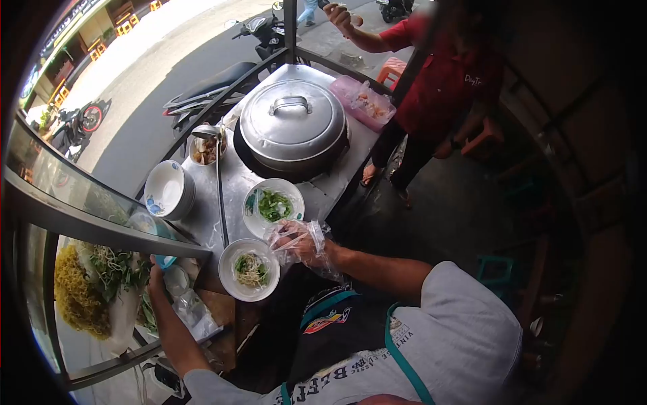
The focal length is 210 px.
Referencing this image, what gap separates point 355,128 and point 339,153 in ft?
0.43

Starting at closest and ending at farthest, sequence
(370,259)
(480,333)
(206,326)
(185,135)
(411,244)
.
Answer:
(480,333), (370,259), (206,326), (185,135), (411,244)

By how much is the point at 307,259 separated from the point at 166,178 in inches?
20.17

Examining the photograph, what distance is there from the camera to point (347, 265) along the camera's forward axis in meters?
0.37

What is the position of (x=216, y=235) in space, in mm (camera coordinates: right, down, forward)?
(-338, 123, 599)

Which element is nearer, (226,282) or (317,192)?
(226,282)

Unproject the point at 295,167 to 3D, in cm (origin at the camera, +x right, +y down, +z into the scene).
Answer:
(-8.4, -9.8, 67.0)

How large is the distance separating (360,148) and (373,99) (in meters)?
0.21

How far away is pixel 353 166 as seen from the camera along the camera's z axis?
697 mm

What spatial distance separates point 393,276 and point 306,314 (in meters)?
0.35

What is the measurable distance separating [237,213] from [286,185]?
19.7 cm

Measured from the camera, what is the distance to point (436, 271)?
0.32m

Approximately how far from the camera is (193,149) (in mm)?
596

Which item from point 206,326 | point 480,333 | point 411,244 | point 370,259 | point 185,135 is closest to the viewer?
point 480,333

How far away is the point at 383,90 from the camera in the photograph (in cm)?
67.0

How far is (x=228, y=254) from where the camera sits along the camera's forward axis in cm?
52.0

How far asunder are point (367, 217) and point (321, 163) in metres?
1.01

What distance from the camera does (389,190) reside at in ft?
5.60

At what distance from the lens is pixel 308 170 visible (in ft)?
2.20

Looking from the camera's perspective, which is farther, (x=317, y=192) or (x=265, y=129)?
(x=317, y=192)

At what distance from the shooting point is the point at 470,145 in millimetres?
1745

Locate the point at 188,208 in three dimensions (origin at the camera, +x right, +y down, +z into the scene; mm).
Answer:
(-423, 37, 564)

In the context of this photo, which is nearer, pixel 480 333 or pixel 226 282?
pixel 480 333
